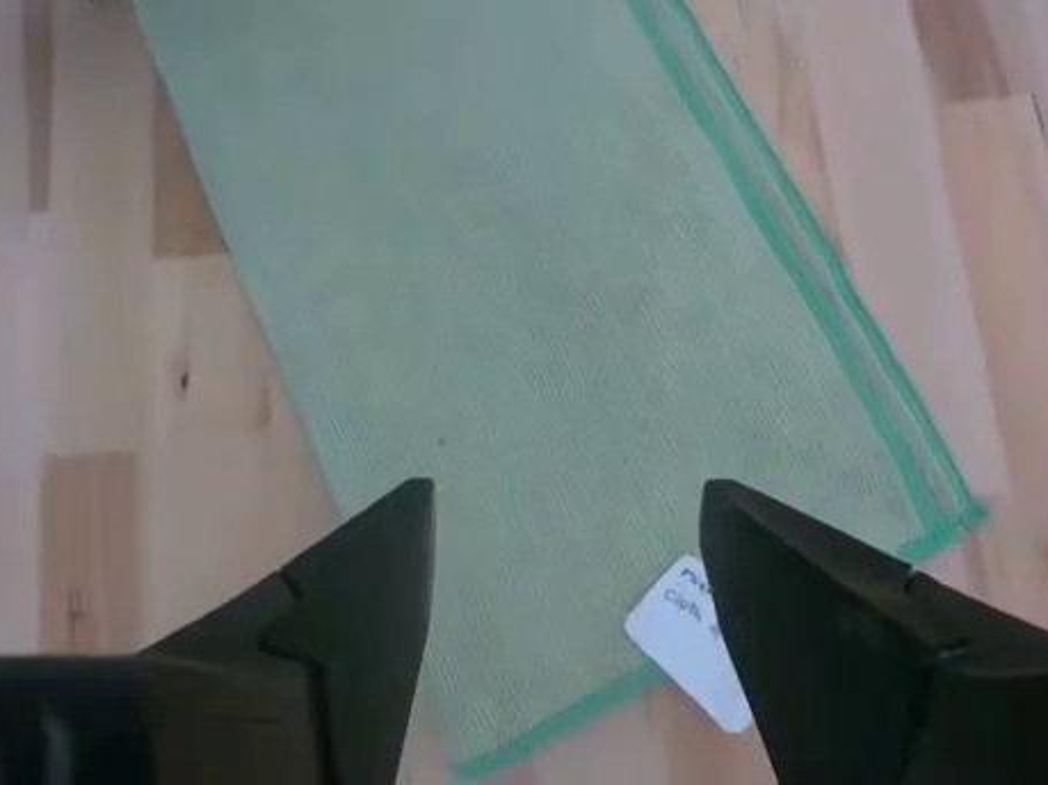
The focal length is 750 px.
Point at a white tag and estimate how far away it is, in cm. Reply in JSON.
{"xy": [674, 635], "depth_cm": 25.5}
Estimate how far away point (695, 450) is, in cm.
26.7
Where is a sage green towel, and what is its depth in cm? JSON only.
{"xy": [574, 336], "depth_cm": 27.7}
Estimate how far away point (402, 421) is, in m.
0.275
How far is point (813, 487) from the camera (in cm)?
26.2
